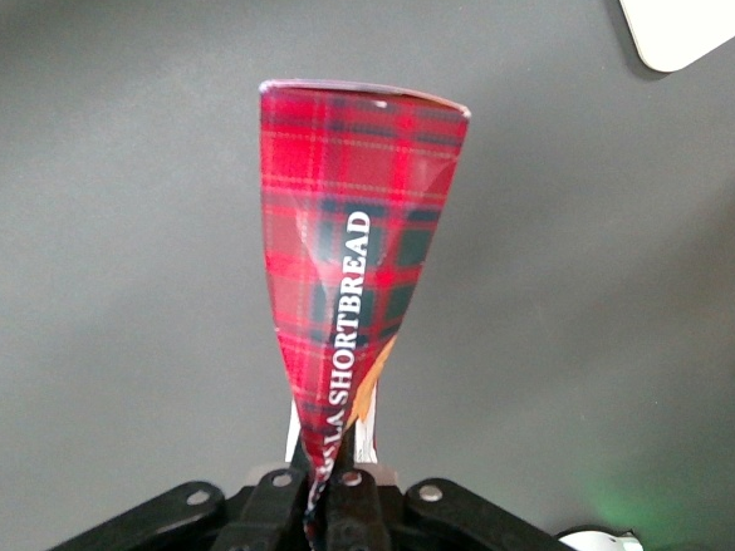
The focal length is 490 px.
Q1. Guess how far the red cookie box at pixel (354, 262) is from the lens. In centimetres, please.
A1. 10 centimetres

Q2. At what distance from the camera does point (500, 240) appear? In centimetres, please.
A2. 52 centimetres

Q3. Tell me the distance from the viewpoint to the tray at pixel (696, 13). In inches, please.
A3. 18 inches

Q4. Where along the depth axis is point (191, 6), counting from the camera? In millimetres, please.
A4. 424 millimetres

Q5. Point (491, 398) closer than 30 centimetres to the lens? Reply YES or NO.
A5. NO

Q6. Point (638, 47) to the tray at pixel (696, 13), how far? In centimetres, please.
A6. 6 centimetres

